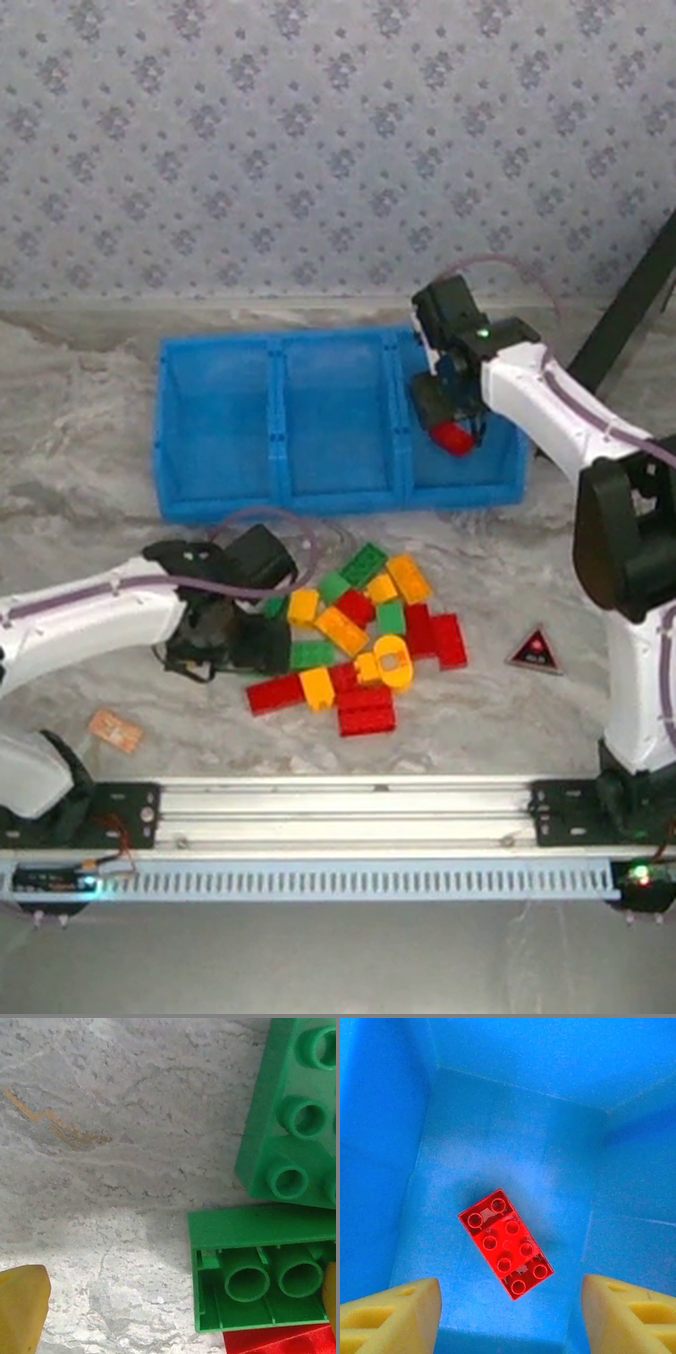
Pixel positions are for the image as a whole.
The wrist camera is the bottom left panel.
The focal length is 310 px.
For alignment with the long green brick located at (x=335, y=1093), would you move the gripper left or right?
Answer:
Hmm, right.
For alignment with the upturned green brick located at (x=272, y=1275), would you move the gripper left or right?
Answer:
Hmm, right.
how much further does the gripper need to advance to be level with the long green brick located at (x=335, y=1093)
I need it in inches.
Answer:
Around 0.2 inches to go.
